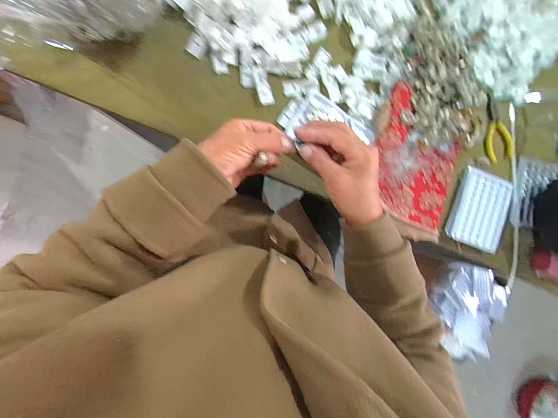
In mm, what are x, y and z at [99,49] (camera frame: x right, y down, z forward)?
(-250, -223, 350)

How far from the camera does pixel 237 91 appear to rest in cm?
38.1

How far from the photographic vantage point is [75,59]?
351 millimetres

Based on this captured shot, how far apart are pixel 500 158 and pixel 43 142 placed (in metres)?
1.41

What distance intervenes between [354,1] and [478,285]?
956 millimetres

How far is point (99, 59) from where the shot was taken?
354 millimetres

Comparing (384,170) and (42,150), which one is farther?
(42,150)

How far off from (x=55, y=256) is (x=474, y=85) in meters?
0.64

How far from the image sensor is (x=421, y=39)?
39.0 centimetres

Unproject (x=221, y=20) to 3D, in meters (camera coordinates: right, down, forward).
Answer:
(-0.083, -0.278, 0.366)

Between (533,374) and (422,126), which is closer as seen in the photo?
(422,126)

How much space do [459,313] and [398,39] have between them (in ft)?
2.86

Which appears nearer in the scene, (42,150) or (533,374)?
(42,150)

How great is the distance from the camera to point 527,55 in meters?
0.42

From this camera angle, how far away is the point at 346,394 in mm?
141

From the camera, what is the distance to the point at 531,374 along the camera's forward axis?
46.71 inches

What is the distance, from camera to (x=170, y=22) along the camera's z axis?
35.4cm

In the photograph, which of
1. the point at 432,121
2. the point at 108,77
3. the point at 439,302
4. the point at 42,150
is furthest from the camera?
the point at 42,150

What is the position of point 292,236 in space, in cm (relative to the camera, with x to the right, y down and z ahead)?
(2.5, 4.8, 42.8)

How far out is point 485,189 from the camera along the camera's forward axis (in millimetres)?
435

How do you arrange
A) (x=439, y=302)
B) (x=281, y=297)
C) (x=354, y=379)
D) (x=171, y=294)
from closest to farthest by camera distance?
(x=354, y=379) < (x=171, y=294) < (x=281, y=297) < (x=439, y=302)

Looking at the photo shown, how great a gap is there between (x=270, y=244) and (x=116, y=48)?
36.0cm

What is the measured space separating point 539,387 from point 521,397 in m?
0.10
